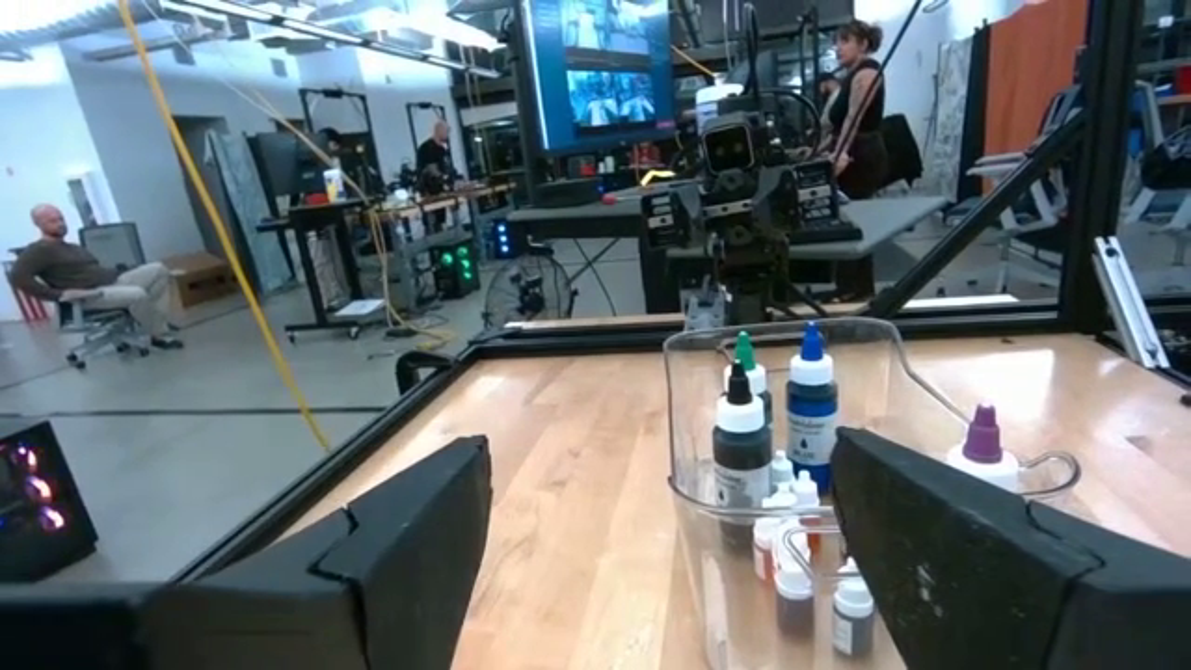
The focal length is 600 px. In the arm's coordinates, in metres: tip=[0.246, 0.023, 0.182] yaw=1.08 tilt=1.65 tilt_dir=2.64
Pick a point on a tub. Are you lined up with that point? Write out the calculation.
Tub: pixel (875, 399)
Where the gripper would land if lowered vertically: below the picture
Offset right in the picture ≈ 0.189 m
Offset up in the picture ≈ 0.338 m
Picture right, in the arm's axes = (cos(yaw), sin(yaw)) = (cos(1.08), sin(1.08)) = (0.471, 0.882)
Picture up, in the arm's axes = (-sin(yaw), cos(yaw)) = (-0.882, 0.471)
Move = offset right · picture right + offset up · picture up = 0.189 · (0.471, 0.882) + 0.338 · (-0.882, 0.471) = (-0.209, 0.326) m
New position = tip + move = (0.246, 0.023) + (-0.209, 0.326) = (0.037, 0.349) m
Distance to move = √((-0.209)² + 0.326²) = 0.387 m
Lined up (within 0.02 m)? 0.387 ≥ 0.02, so no
